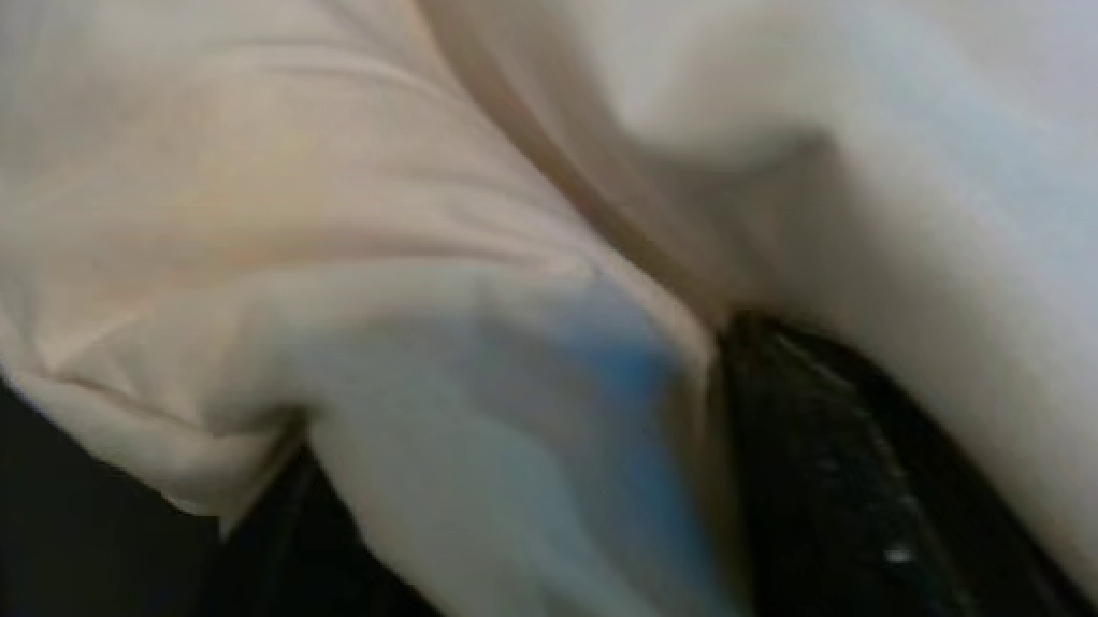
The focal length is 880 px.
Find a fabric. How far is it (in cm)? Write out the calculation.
Position in the image: (230, 211)
Endpoints: (145, 480), (552, 184)
Size in the image = √((552 - 145)² + (480 - 184)²) = 503 px
Real size ≈ 5.2 cm
Depth = focal length × real size / size in the image = 880 × 5.2 / 503 = 9.1 cm
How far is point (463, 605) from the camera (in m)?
0.070
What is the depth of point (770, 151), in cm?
7.6
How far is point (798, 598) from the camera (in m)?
0.070
